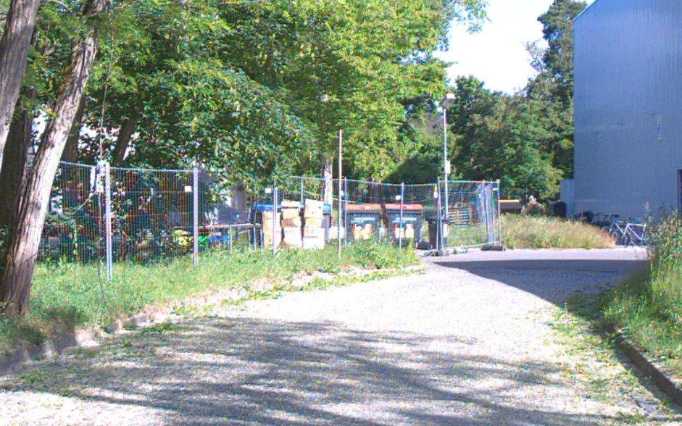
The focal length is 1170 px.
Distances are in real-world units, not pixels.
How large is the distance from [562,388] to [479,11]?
46.8 feet

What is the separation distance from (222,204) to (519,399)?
17008 millimetres

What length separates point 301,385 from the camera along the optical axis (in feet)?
31.6

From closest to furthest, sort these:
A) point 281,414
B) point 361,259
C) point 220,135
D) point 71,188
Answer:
point 281,414 → point 220,135 → point 71,188 → point 361,259

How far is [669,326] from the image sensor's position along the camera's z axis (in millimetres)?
12250

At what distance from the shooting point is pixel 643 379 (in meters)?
10.5

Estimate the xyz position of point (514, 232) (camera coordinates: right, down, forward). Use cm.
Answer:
(576, 62, 3978)

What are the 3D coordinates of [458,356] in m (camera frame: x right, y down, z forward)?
(1.14, 1.34, 11.63)

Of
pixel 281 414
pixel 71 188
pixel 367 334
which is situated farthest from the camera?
pixel 71 188

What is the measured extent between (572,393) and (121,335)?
5.91 metres

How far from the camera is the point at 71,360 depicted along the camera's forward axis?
11.2 meters

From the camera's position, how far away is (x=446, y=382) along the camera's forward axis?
9.94 metres

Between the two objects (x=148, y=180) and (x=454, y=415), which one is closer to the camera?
(x=454, y=415)

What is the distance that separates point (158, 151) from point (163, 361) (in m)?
11.2

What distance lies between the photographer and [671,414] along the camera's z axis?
29.3 ft

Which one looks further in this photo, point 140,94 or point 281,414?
point 140,94

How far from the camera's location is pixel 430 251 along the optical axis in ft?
110

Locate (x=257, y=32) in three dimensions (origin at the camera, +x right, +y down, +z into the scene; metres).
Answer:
(-1.59, -3.27, 22.19)

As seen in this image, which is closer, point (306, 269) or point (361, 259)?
point (306, 269)

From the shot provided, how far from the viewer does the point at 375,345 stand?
481 inches

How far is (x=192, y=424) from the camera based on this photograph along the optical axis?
7859mm

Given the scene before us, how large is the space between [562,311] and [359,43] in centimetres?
1850

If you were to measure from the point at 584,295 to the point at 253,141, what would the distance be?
631 centimetres
